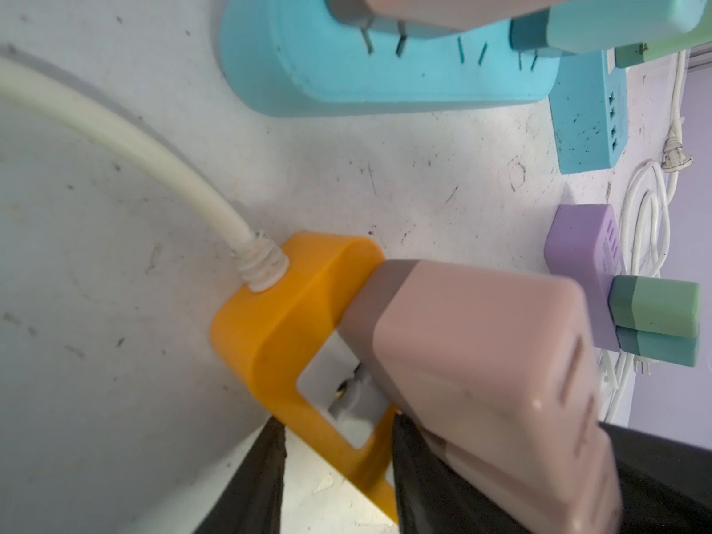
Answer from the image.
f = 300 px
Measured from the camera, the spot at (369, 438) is 9.1 cm away.
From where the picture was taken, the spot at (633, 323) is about 25.3 cm away.
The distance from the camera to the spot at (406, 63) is 8.5 cm.
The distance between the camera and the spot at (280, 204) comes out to 9.7 cm.
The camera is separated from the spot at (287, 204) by 9.9 cm.
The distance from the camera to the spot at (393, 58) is 8.1 cm.
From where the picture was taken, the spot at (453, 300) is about 6.2 cm away.
